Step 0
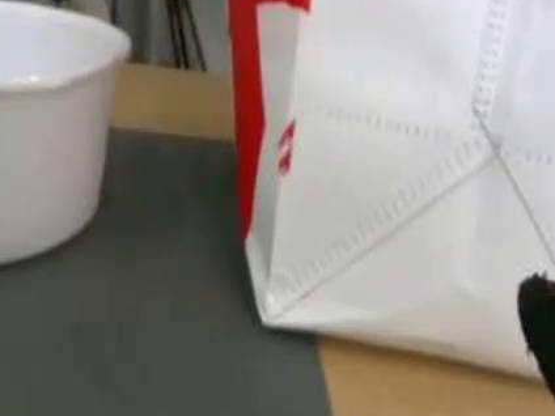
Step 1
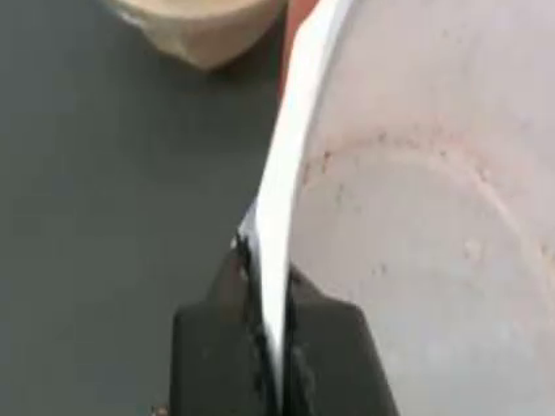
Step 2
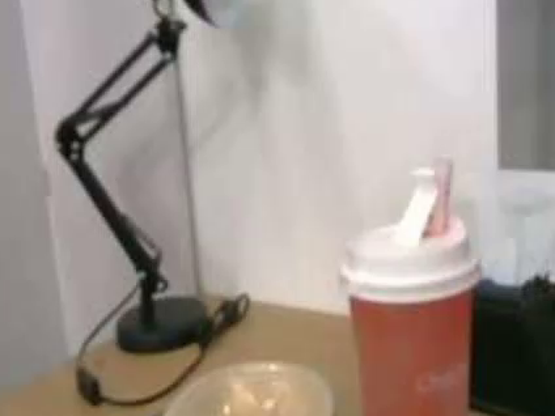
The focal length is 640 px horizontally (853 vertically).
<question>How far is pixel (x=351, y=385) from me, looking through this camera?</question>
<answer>0.766 meters</answer>
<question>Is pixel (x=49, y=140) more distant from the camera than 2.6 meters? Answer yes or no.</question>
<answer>no</answer>
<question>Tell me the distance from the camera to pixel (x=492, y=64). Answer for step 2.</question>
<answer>0.809 meters</answer>
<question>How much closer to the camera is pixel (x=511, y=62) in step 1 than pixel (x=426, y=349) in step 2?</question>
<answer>0.199 meters</answer>
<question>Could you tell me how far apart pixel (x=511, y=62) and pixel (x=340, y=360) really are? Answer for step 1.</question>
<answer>0.122 meters</answer>
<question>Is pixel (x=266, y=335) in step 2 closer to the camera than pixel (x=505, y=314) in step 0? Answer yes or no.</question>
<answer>no</answer>
